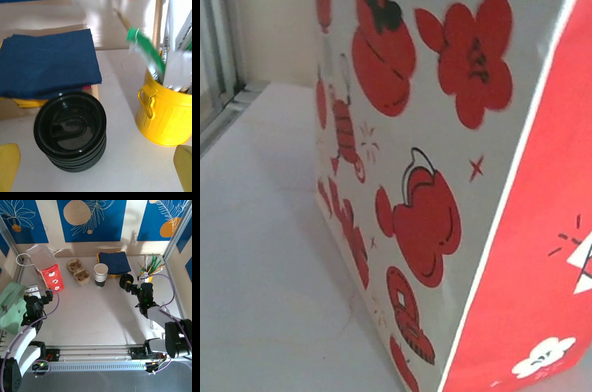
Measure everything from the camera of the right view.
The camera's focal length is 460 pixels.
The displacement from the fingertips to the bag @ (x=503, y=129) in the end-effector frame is 0.032 m to the right, 0.032 m up and 0.060 m forward.
